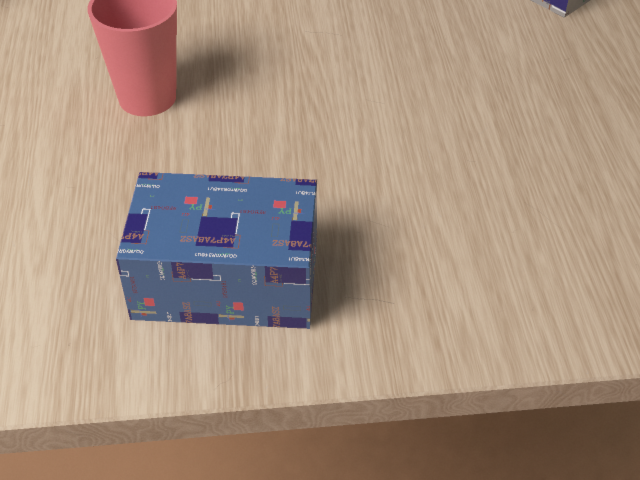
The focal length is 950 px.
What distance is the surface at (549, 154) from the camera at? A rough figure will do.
The camera is 72 centimetres from the surface at (549, 154).
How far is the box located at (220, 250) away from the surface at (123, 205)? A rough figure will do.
Looks like 14 centimetres.
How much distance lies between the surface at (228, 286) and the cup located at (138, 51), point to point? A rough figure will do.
They're about 22 centimetres apart.
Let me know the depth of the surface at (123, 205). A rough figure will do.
It's 68 centimetres away.
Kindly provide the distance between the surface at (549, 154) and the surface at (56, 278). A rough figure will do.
It's about 37 centimetres.
